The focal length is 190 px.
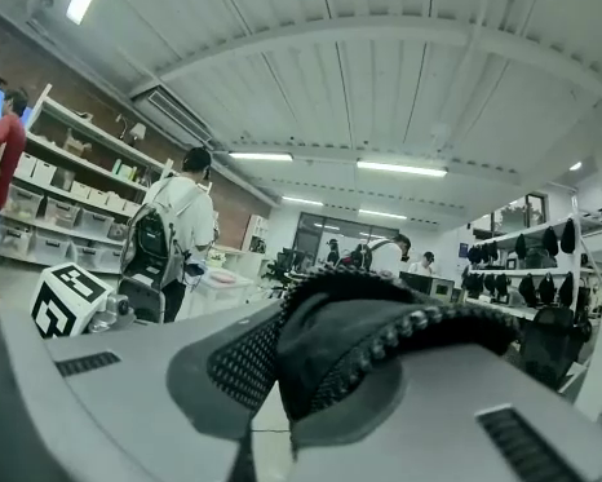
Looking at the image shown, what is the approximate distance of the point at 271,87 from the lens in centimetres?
179.8

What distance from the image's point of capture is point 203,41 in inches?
46.80

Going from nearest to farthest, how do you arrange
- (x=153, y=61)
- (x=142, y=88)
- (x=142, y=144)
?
(x=153, y=61)
(x=142, y=88)
(x=142, y=144)

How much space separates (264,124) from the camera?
2641mm

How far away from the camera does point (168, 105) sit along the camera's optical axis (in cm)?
205.7

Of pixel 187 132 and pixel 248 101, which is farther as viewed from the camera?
pixel 187 132

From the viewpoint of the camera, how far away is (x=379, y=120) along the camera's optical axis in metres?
1.986

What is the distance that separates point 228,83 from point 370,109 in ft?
5.797

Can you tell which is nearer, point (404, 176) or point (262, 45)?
point (262, 45)

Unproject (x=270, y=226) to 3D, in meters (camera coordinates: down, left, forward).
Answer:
(-0.414, 0.910, 5.803)

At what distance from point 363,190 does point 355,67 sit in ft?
10.692

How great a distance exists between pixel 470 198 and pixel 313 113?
3611 mm

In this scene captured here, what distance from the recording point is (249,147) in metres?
3.427

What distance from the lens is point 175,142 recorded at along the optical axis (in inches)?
119.80

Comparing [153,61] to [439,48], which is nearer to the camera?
[439,48]

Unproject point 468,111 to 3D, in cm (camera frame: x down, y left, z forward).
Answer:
(-124.3, -177.4, 137.4)

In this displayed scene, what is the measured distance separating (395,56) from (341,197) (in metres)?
3.719

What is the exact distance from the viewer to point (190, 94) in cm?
208.8

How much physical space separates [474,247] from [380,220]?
2.705 m

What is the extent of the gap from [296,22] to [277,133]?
191.7 cm

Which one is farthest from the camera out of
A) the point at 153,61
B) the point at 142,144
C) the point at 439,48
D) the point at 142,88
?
the point at 142,144

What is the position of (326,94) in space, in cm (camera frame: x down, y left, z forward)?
(-160.8, -29.5, 178.1)

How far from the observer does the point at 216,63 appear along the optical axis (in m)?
1.317
